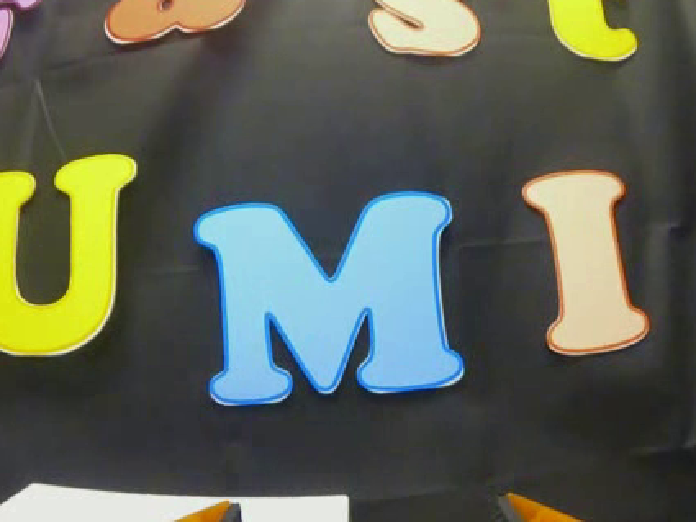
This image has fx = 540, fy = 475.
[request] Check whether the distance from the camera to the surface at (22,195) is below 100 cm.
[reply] yes
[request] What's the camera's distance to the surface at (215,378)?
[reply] approx. 68.0 cm
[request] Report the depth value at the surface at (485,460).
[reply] approx. 67.9 cm
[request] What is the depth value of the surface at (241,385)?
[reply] approx. 68.3 cm
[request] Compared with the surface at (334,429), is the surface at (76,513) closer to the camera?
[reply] yes
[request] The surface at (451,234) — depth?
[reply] approx. 72.5 cm
